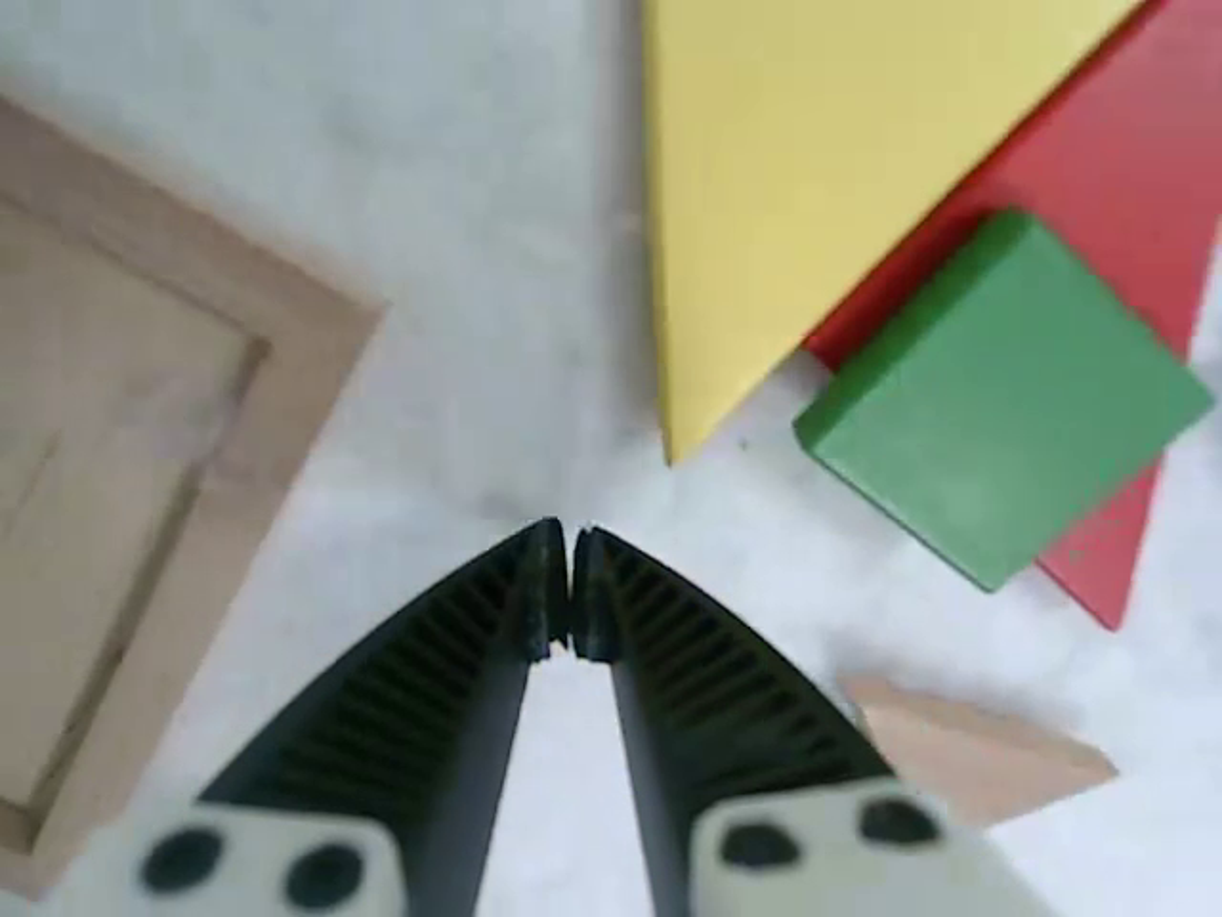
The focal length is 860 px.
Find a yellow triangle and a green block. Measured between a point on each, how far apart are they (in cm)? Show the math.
Yellow triangle: pixel (841, 172), depth ≈ 12.2 cm
Green block: pixel (1003, 392), depth ≈ 12.2 cm
Gap in the image plane ≈ 3.8 cm
Depth gap = 12.2 − 12.2 = 0.0 cm
Total distance = √(gap in the image plane² + depth gap²) = √(3.8² + 0.0²) = 3.8 cm
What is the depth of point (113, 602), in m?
0.14
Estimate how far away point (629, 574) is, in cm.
11.9
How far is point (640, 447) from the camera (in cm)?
13.9
